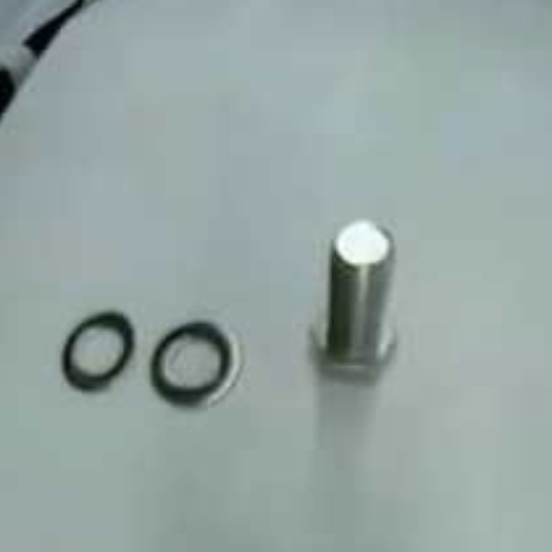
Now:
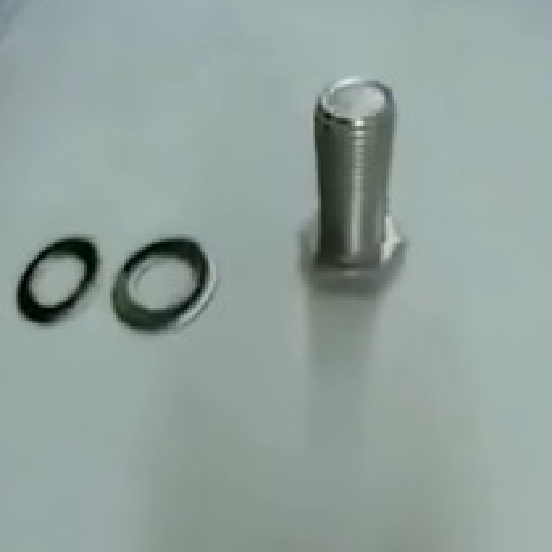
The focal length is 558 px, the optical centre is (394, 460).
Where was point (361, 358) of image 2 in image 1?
[360, 438]
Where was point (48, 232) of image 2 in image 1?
[86, 305]
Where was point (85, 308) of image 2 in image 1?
[124, 381]
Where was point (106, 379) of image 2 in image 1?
[146, 447]
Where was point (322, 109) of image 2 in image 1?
[335, 252]
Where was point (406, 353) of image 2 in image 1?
[396, 434]
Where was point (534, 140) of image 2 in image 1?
[516, 230]
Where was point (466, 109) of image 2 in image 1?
[457, 198]
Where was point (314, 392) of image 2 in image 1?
[321, 467]
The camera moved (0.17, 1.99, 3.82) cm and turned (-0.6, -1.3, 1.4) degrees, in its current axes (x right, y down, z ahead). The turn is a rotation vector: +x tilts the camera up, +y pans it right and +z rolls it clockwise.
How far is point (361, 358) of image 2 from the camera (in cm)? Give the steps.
In image 1: (360, 438)
Lens distortion: small
With the camera's turn undone = (360, 438) rotated by (0.6, 1.3, -1.4) degrees = (372, 433)
Parallax in y = 433 - 358 = 75 px
Pixels from centre = 433 - 460 = -27 px
Depth = (focal length * move down - pixels from centre * move ahead) / parallax = (558 * 1.99 - (-27) * 3.82) / 75 = (1110.42 - (-103.14)) / 75 = 1213.56 / 75 = 16.2 cm
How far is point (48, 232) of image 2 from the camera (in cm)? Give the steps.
In image 1: (86, 305)
Lens distortion: too large to triangulate
Estimated depth ~ 16.5 cm
